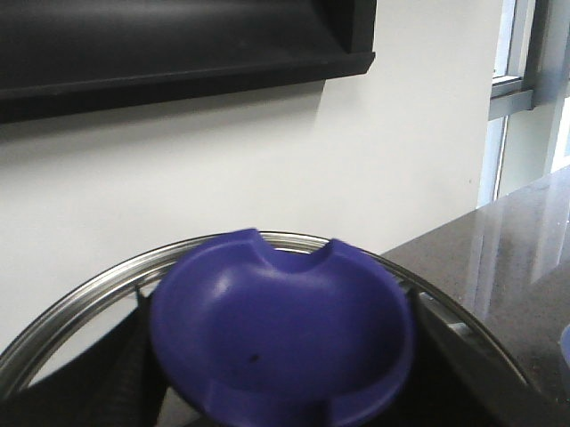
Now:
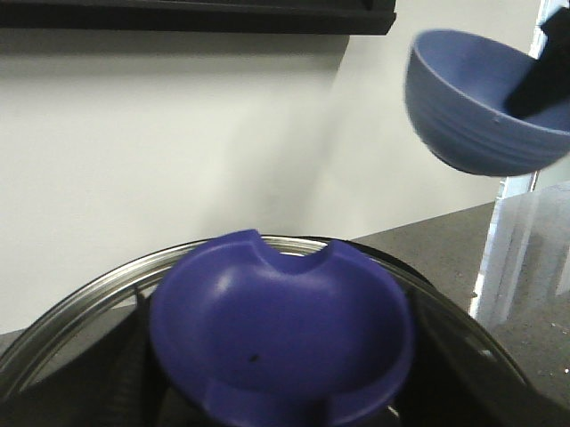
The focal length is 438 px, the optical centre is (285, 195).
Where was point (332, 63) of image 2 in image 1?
[313, 102]
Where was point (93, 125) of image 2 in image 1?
[70, 207]
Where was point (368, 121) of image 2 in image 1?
[351, 154]
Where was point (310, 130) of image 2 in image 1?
[295, 172]
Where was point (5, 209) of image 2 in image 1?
out of view
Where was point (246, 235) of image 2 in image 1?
on the gripper
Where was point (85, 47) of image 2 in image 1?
[52, 127]
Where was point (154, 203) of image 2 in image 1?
hidden
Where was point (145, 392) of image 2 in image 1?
on the gripper
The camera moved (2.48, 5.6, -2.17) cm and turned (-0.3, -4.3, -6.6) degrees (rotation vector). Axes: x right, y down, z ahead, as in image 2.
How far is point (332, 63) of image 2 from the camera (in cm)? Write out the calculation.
In image 1: (313, 102)
Lens distortion: small
Corrected for the turn = (313, 102) rotated by (0.3, 4.3, 6.6) degrees = (357, 105)
Shift in y = 105 - 63 = 42 px
Pixels from centre = 105 - 195 = -90 px
Depth = (focal length * move down - pixels from centre * move ahead) / shift = (438 * 5.6 - (-90) * (-2.17)) / 42 = (2452.8 - 195.3) / 42 = 2257.5 / 42 = 53.8 cm
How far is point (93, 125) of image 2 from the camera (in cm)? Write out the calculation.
In image 1: (70, 207)
Lens distortion: small
Corrected for the turn = (70, 207) rotated by (0.3, 4.3, 6.6) degrees = (110, 182)
Shift in y = 182 - 125 = 57 px
Pixels from centre = 182 - 195 = -13 px
Depth = (focal length * move down - pixels from centre * move ahead) / shift = (438 * 5.6 - (-13) * (-2.17)) / 57 = (2452.8 - 28.21) / 57 = 2424.59 / 57 = 42.5 cm
